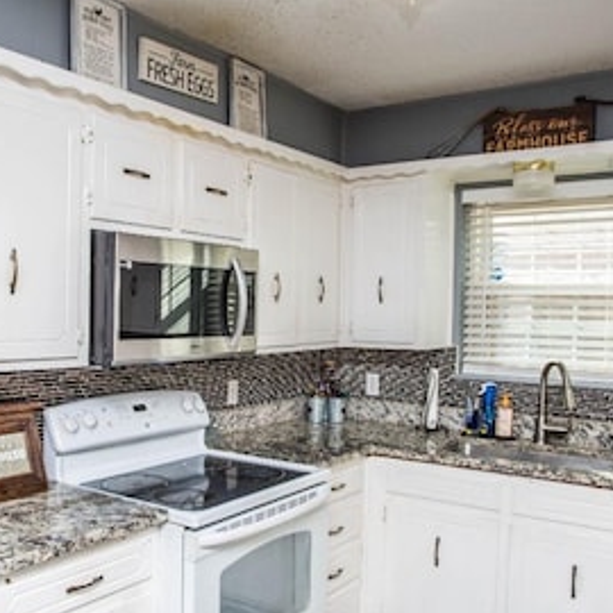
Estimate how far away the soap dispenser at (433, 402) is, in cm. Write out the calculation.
Endpoints: (434, 367), (430, 430)
Physical span ≈ 30.5 cm
Span in pixels = √((434 − 430)² + (430 − 367)²) = 63 px
Focal length ≈ 730 px
Depth = focal length × physical span / span in pixels = 730 × 30.5 / 63 = 353.4 cm
